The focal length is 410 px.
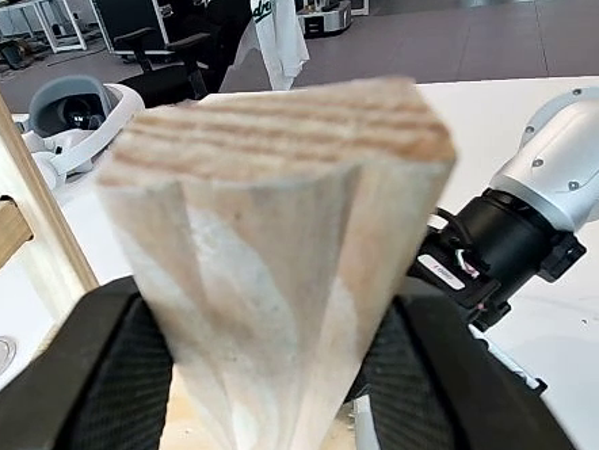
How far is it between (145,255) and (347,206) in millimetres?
33

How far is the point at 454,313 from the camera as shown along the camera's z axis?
71 mm

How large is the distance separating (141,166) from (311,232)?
2.8 centimetres

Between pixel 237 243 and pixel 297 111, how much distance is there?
2.4 centimetres

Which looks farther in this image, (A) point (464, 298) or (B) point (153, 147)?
(A) point (464, 298)

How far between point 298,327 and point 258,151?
0.03 m

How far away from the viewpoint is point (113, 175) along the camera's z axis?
0.06 metres

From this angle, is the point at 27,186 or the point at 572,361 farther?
the point at 572,361

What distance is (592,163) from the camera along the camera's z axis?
0.21 metres

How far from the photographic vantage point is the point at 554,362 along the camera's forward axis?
26.3 cm

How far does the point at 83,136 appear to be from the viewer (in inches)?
23.61

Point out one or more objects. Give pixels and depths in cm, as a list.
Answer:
- short wooden leg (275, 251): 6.4 cm

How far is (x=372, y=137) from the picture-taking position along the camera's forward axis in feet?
0.21

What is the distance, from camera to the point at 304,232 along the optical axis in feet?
0.21

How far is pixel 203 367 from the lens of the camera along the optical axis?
3.29 inches

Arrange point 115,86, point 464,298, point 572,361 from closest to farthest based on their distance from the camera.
1. point 464,298
2. point 572,361
3. point 115,86

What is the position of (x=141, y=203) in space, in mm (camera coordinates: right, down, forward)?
(-24, -3, 60)

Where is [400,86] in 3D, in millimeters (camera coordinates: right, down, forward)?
(17, -24, 74)
